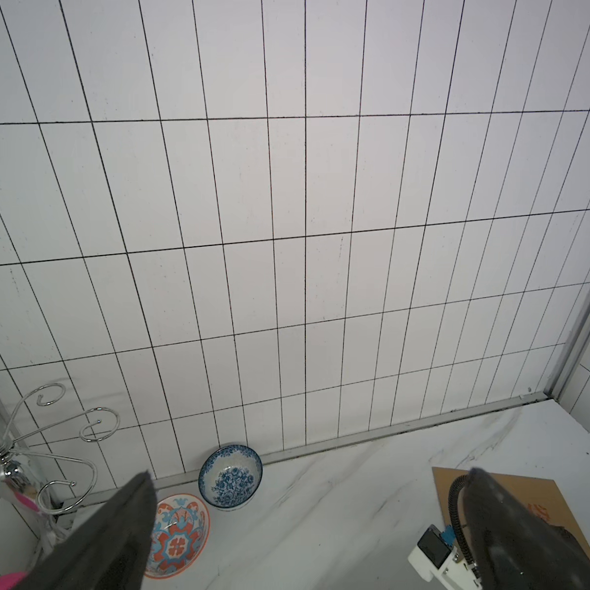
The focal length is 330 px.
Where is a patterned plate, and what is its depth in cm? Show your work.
Location: (232, 470)
Edge pixels: (206, 460), (254, 491)
Size in pixels = sqrt((254 - 206)**2 + (491 - 460)**2) = 57 px
True size ~ 10.8 cm
Depth = focal length * true size / size in pixels = 330 * 10.8 / 57 = 62.5 cm
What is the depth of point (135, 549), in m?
0.08
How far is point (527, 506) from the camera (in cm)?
61.8
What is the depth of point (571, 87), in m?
0.50
